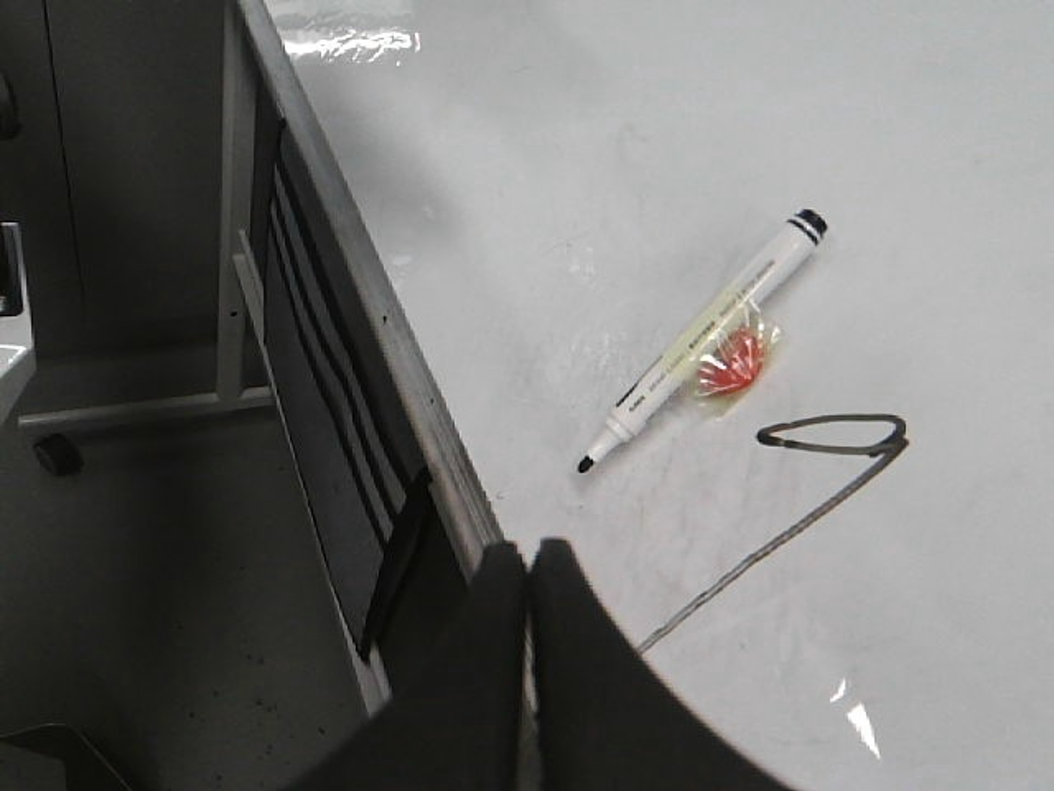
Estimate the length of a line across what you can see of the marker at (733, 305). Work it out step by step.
Physical span ≈ 14.2 cm
Edge pixels: (578, 467), (819, 217)
Apparent span = √((819 − 578)² + (467 − 217)²) = 347 px
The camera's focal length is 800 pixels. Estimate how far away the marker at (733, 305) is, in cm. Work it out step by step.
Distance = focal length × physical span / apparent span = 800 × 14.2 / 347 = 32.7 cm
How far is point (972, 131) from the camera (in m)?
0.315
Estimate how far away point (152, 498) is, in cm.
135.9
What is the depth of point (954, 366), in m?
0.292
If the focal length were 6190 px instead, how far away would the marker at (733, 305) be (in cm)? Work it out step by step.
Distance = focal length × physical span / apparent span = 6190 × 14.2 / 347 = 253.3 cm
